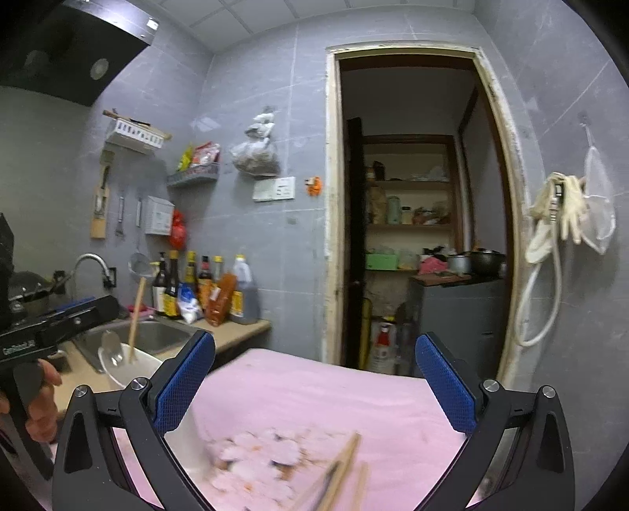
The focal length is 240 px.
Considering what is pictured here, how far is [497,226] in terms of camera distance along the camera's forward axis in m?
1.094

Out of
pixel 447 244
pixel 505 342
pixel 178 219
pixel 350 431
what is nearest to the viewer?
pixel 350 431

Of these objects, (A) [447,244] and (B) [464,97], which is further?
(A) [447,244]

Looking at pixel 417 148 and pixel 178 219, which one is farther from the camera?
pixel 417 148

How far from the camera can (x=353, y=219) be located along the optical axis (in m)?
1.612

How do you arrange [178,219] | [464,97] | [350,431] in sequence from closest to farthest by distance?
[350,431] < [178,219] < [464,97]

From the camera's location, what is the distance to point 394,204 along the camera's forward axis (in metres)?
1.978

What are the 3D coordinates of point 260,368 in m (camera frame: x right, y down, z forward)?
(-0.112, 0.232, 0.484)

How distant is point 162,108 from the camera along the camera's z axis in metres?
0.835

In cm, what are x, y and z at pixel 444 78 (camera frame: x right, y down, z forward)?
(87.7, -122.6, 107.0)

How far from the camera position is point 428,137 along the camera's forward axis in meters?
1.768

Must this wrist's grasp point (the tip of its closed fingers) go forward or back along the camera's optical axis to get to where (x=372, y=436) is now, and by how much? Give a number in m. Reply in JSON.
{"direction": "forward", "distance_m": 0.148}

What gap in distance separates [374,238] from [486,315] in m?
1.268

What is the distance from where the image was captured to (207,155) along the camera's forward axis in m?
0.915

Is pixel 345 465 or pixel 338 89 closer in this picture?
pixel 345 465

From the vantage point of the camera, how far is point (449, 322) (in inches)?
39.92

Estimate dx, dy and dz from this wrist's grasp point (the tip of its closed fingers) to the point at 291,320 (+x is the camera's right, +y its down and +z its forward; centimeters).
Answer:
(-7.9, 18.0, 75.4)

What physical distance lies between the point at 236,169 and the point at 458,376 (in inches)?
41.66

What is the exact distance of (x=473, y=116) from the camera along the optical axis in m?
1.174

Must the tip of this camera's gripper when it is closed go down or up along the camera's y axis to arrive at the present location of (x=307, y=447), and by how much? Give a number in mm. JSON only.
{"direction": "down", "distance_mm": 215}

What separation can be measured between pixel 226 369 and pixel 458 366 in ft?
1.657

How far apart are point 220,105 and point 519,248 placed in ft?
4.851

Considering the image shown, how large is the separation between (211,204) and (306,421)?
3.141 feet

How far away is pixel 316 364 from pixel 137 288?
0.829 metres

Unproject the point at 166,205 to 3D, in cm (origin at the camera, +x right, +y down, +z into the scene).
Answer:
(-64.0, -25.0, 90.5)

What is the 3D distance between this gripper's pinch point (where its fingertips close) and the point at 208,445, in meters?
0.279

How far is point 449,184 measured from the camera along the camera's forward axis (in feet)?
5.770
